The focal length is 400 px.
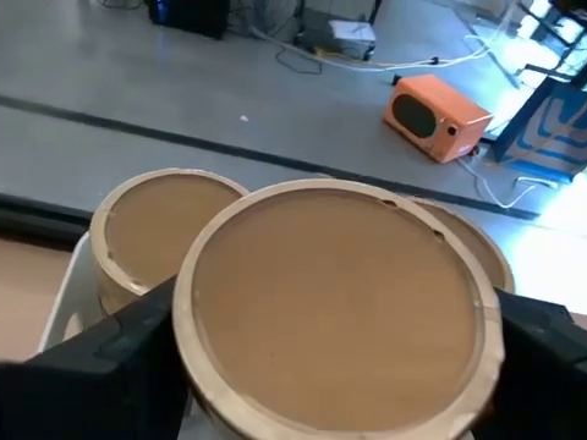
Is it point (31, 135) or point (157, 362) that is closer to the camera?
point (157, 362)

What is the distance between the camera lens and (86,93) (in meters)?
1.78

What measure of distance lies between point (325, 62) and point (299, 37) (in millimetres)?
250

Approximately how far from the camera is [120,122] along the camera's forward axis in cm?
168.9

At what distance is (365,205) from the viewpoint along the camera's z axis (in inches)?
3.57

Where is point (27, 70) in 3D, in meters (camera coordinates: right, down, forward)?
(-1.255, -0.706, 1.809)

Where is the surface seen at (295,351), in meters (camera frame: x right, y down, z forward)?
(0.000, 0.025, 0.077)

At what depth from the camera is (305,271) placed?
85 millimetres

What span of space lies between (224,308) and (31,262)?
0.21 metres

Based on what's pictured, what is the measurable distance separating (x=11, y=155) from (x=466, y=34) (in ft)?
11.67

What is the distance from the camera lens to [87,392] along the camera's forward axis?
0.173 ft

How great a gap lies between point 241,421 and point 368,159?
1.90m

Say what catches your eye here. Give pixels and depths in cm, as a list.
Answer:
- round tan-topped jar (333,307): 8.2 cm

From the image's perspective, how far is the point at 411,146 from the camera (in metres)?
2.08

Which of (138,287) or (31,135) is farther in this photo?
(31,135)

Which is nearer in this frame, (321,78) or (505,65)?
(321,78)

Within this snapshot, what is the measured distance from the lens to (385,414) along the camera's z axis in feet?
0.23

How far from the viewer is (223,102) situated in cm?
197.3
